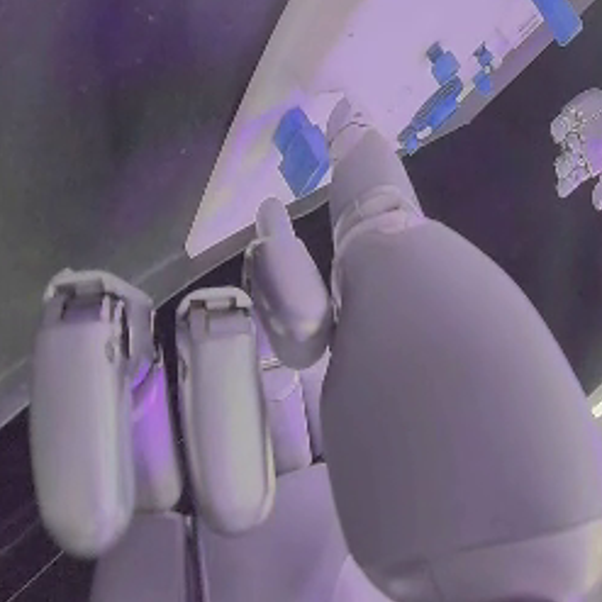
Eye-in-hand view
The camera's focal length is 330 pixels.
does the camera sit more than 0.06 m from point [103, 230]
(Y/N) Y.
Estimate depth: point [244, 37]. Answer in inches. About 3.4 in.
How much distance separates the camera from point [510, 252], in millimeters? About 913 mm.
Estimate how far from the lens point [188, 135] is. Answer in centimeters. About 10.9 cm.
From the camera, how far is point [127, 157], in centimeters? About 9.5 cm.
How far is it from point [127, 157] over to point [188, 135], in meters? About 0.023 m.
